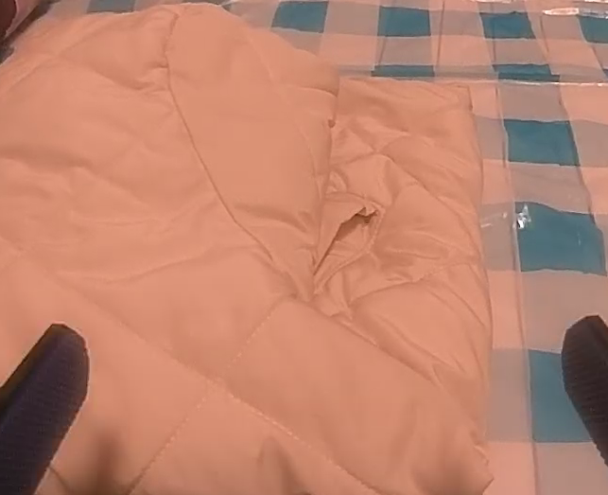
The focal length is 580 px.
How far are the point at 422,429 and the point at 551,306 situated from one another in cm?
16.0

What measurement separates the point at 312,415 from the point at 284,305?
0.041 m

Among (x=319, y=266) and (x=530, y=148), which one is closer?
(x=319, y=266)

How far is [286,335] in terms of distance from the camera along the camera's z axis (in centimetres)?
19.3

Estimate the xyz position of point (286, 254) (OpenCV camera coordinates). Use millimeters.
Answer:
(-7, 3, 233)

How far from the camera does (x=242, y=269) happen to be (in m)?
0.213

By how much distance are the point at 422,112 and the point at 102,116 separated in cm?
19.5

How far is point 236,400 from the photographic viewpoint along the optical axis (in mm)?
181

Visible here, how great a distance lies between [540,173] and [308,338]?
0.885 ft

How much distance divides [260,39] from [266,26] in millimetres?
299

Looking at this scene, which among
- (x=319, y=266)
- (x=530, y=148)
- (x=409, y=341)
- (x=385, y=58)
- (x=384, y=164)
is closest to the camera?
(x=409, y=341)

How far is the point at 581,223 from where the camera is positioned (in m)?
0.349

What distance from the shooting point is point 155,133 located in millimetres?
249

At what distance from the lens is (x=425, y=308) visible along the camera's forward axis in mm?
239

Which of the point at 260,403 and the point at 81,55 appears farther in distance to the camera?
the point at 81,55

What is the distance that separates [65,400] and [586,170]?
15.23 inches

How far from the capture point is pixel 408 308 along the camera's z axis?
0.238m

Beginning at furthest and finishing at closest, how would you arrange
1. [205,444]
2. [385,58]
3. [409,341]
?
[385,58], [409,341], [205,444]

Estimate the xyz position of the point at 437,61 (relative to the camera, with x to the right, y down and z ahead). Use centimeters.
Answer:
(12.7, -17.4, 52.1)

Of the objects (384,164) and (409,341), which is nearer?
(409,341)

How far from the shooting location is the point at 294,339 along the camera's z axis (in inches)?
7.57

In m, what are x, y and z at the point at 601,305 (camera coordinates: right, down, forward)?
(0.170, 0.038, 0.303)

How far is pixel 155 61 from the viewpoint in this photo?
27.2cm
